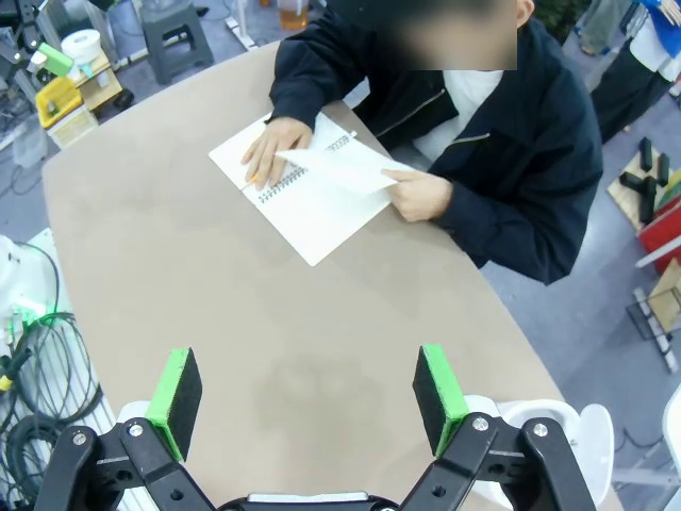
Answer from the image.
The depth of point [486, 129] is 0.53 m.
From where the picture was taken, point [239, 231] is about 0.58 m away.
Seen from the camera, point [92, 92] lies at a depth of 1.49 m.
